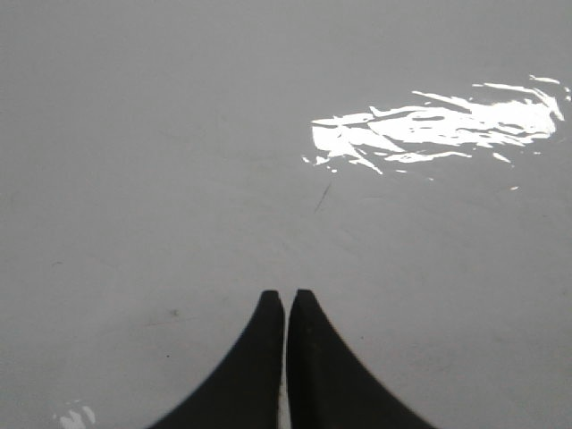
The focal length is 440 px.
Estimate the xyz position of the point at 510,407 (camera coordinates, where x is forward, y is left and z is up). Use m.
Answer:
(0.175, -0.088, -0.083)

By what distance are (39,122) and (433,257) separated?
0.688ft

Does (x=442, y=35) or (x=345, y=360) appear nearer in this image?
(x=345, y=360)

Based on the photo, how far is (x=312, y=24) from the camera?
25.0 centimetres

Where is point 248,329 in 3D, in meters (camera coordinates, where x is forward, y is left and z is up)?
(0.091, 0.008, -0.027)

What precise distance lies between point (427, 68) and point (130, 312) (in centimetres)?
19.1

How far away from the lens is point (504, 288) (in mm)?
193

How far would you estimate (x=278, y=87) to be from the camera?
0.236 m

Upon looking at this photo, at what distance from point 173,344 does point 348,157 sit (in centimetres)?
11.8

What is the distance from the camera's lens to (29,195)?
0.218m

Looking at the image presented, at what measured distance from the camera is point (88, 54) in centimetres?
24.9

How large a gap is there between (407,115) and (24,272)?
0.653 feet

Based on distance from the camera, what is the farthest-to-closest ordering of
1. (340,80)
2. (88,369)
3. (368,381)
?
(340,80) > (88,369) > (368,381)

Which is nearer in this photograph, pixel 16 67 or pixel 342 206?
pixel 342 206

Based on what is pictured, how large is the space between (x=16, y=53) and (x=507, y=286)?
0.283 m

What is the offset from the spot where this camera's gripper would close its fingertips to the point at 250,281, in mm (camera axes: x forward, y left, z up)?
(82, 16, -5)

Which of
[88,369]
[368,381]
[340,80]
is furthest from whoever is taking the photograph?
[340,80]

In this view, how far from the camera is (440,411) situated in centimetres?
17.6

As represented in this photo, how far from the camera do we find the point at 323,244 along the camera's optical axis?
0.667ft

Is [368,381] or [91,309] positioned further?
[91,309]

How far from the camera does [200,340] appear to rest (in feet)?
0.622

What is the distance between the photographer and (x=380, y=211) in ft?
0.683

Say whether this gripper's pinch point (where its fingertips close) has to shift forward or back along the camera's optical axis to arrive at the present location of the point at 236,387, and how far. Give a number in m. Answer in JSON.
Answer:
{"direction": "back", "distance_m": 0.045}

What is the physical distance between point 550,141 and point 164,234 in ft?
0.631

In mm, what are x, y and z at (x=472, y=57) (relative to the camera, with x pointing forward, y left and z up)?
(237, -99, 74)

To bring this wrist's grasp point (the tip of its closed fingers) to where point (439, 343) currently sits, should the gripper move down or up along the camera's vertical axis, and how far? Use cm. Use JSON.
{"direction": "down", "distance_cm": 2.8}

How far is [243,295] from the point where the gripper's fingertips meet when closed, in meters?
0.083
